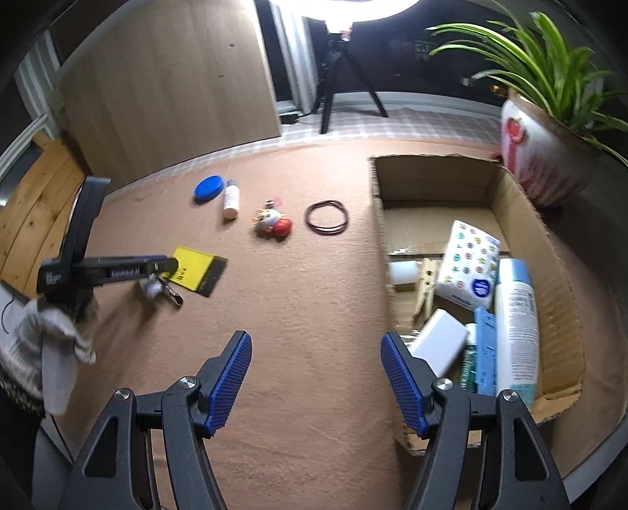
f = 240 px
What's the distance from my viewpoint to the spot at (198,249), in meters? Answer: 0.284 m
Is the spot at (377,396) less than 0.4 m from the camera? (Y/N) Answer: Y
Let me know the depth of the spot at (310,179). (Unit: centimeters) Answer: 31.4 cm
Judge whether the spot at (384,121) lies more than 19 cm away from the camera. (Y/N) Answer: Y
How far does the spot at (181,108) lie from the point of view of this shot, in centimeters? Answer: 34.1 cm
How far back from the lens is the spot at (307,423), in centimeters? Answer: 17.0 cm
